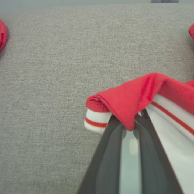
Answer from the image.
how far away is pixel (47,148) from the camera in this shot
13.9 centimeters
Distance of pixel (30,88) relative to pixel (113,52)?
11.1 centimeters
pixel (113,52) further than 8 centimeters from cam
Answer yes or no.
yes
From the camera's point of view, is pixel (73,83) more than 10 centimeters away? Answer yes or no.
yes
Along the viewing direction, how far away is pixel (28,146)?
14.5 centimeters
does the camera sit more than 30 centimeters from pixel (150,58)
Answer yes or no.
no
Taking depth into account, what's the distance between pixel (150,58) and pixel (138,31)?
5.6 centimeters
